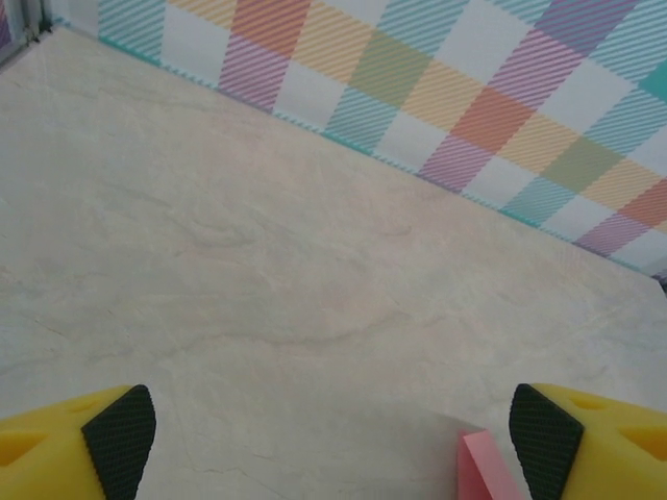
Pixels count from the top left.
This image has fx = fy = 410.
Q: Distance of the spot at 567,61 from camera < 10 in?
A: no
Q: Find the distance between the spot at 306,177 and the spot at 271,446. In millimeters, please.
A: Close to 345 mm.
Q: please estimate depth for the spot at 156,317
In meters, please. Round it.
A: I'd estimate 0.38 m.
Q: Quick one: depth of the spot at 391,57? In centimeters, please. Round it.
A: It's about 56 cm away.
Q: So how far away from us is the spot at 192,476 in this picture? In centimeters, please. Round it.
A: Estimated at 32 cm.
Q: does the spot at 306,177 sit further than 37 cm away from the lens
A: yes
